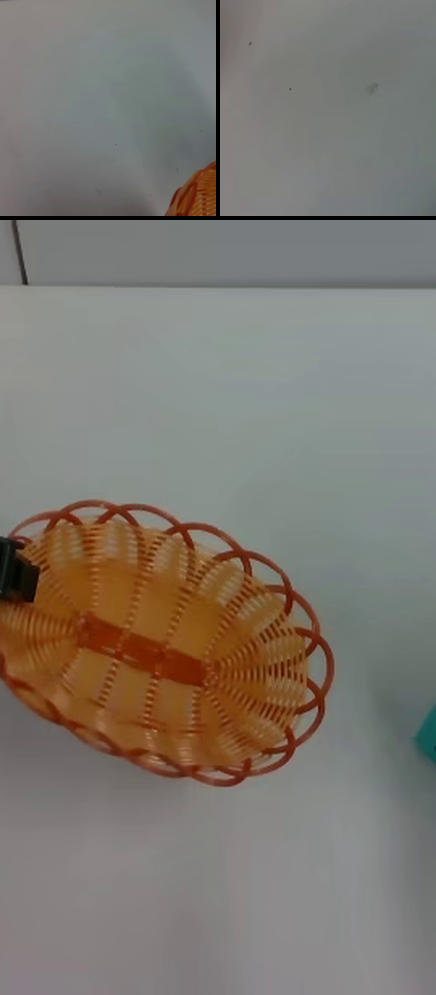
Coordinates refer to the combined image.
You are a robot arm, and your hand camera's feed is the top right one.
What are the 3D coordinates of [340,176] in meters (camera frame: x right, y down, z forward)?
(0.005, 0.028, 0.243)

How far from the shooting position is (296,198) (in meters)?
0.242

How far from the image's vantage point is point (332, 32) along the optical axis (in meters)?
0.253

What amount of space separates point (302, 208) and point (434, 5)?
103 mm

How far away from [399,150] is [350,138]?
0.069 ft

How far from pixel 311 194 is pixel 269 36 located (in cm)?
7.1

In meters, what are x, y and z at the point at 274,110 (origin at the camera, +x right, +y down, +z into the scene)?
(-0.023, 0.001, 0.250)

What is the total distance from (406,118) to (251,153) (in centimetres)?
6.7

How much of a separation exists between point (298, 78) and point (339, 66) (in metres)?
0.019

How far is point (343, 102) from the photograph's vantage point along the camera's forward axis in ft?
0.815

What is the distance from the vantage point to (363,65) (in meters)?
0.250

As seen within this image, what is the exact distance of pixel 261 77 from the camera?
0.252 metres

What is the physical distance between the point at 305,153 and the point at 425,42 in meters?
0.069

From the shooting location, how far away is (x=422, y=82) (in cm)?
24.7

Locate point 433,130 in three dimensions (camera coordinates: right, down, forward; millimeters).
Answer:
(44, 9, 243)

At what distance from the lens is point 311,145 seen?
0.246 meters

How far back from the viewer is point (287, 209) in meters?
0.242

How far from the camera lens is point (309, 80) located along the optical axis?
0.823ft
